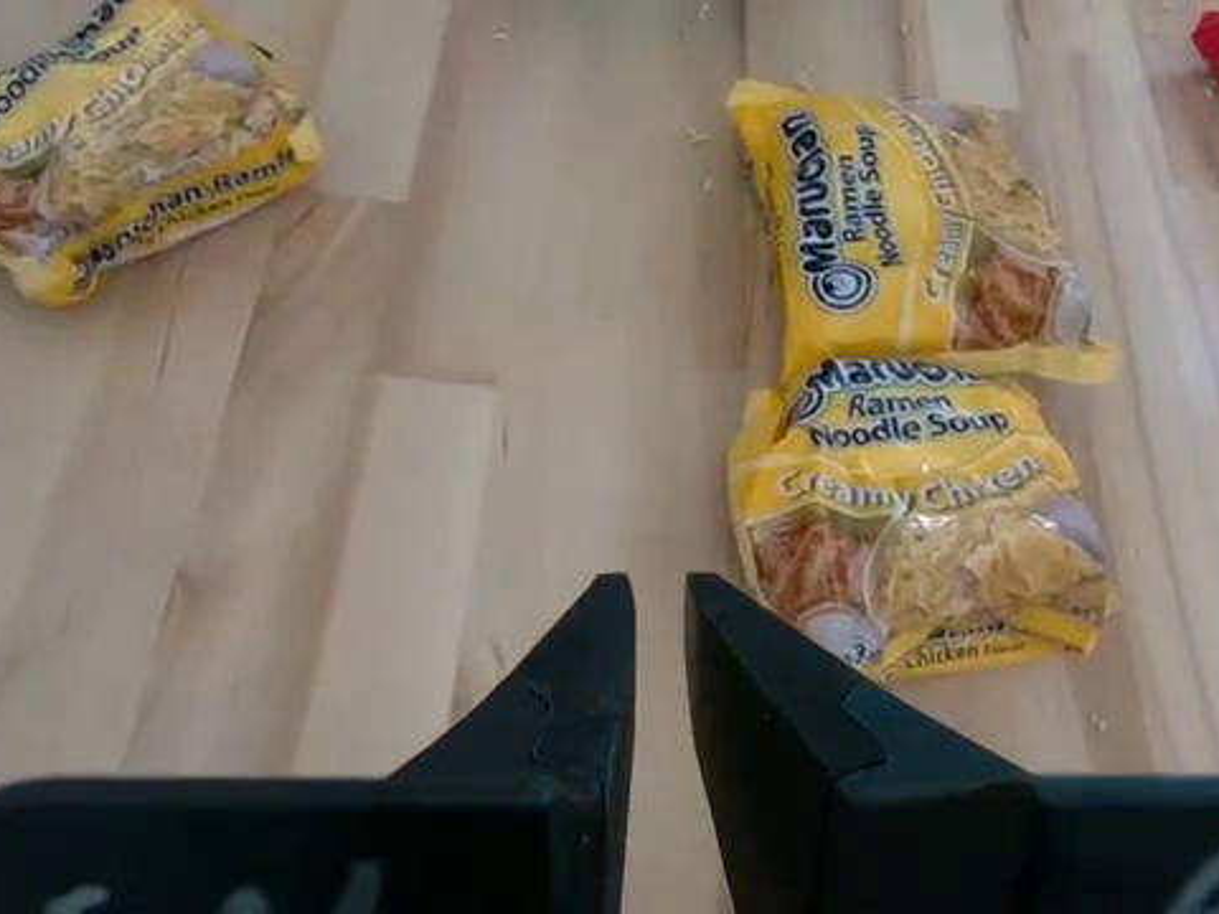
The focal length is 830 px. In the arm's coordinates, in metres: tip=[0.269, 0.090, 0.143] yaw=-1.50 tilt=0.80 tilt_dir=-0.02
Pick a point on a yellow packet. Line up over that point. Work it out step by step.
Yellow packet: pixel (95, 153)
Spot straight below the gripper: (572, 746)
Error right in the picture ≈ -0.168 m
Error up in the picture ≈ 0.180 m
Picture right, in the arm's axes = (cos(yaw), sin(yaw)) = (cos(-1.50), sin(-1.50)) = (0.071, -0.997)
Picture up, in the arm's axes = (-sin(yaw), cos(yaw)) = (0.997, 0.071)
Move = error right * picture right + error up * picture up = -0.168 * (0.071, -0.997) + 0.180 * (0.997, 0.071) = (0.168, 0.180) m
New position = tip + move = (0.269, 0.090) + (0.168, 0.180) = (0.437, 0.270) m
Distance to move = sqrt(0.168^2 + 0.180^2) = 0.246 m
Lined up before moving (within 0.02 m)? 0.246 >= 0.02, so no
